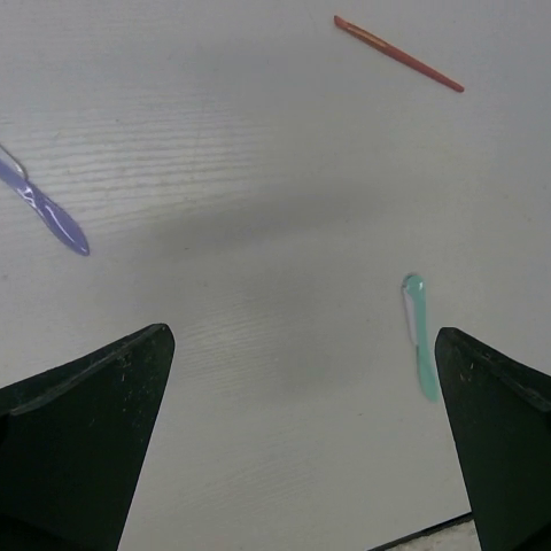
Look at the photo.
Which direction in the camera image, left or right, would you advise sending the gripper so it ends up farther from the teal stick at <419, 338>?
Left

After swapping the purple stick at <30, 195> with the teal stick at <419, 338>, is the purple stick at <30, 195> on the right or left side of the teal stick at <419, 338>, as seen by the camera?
Right

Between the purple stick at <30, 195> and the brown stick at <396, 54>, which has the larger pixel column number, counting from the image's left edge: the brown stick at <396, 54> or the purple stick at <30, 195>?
The brown stick

